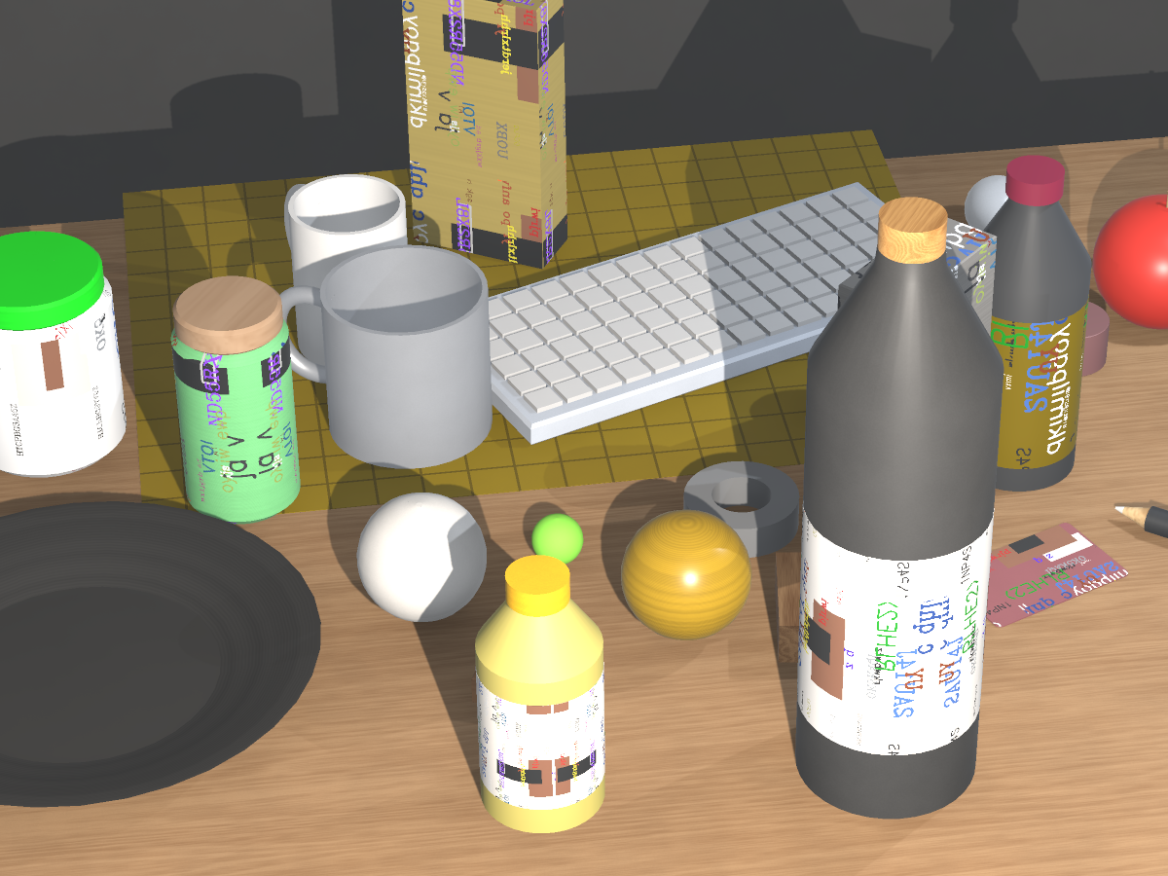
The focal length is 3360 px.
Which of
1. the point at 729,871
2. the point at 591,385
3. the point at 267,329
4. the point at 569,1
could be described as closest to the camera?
the point at 729,871

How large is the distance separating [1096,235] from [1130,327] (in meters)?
0.10

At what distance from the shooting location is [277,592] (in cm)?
173.0

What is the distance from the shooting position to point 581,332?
6.323 feet

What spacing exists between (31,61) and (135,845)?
0.88 m

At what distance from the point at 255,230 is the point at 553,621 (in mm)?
577

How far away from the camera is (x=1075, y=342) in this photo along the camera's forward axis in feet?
5.83

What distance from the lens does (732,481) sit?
180.4 cm

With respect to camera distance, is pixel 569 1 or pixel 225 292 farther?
pixel 569 1

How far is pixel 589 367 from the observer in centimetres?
189.4

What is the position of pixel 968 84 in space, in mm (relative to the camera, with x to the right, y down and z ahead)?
(279, -257, 2438)

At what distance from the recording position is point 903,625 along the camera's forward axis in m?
1.54

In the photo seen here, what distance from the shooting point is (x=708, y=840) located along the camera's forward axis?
1.60m

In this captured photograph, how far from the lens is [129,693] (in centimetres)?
168.5

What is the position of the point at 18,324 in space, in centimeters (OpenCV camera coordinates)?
(-30.0, -6.0, 178.3)

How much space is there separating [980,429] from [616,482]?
0.38m

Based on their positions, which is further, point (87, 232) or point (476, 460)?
point (87, 232)
